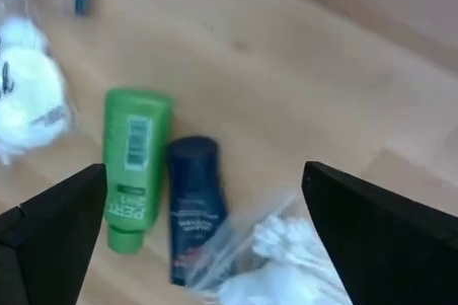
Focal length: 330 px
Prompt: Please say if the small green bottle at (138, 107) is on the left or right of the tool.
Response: left

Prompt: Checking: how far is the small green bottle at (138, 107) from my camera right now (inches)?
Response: around 6.8 in

